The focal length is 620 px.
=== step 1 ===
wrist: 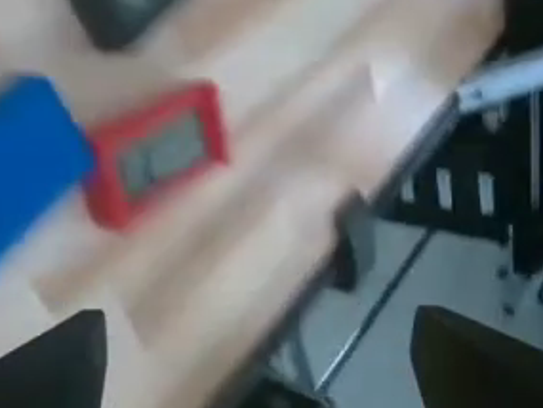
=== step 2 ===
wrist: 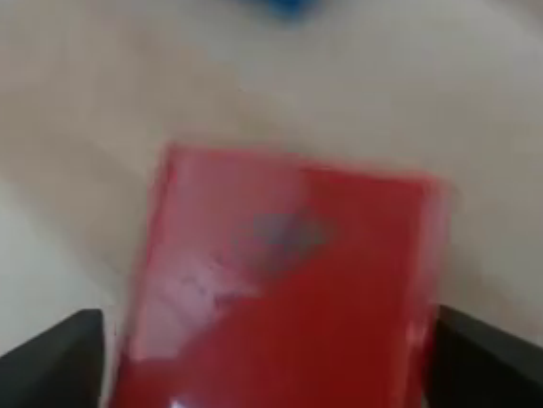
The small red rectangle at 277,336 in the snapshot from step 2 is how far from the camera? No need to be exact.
approx. 0.09 metres
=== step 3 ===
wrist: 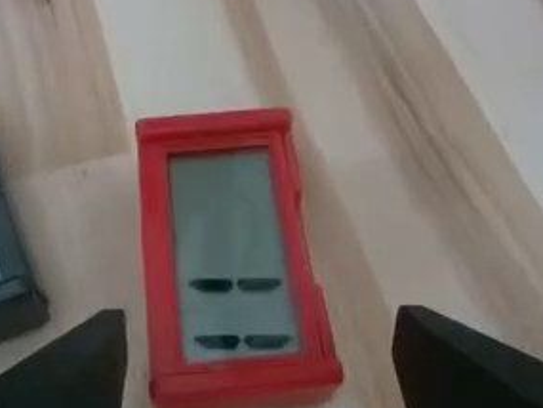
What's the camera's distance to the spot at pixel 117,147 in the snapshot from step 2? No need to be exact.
approx. 0.13 metres
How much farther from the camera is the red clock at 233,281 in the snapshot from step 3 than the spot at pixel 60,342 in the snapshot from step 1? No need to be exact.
0.04 metres
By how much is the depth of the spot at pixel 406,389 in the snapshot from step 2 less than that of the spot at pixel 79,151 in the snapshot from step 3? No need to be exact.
0.07 metres
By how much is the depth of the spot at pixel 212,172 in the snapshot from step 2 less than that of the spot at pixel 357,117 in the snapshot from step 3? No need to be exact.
0.07 metres
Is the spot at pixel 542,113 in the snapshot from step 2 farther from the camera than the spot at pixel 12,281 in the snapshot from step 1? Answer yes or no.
no
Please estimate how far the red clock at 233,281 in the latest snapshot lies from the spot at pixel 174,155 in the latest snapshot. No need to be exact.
approx. 0.03 metres
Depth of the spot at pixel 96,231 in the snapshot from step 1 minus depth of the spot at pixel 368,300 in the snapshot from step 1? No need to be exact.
approx. -2.41 metres
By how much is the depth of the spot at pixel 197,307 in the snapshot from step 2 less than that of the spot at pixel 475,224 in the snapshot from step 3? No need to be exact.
0.06 metres
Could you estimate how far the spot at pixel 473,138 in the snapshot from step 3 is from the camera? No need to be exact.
approx. 0.16 metres
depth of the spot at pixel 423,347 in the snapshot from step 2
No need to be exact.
approx. 0.09 metres
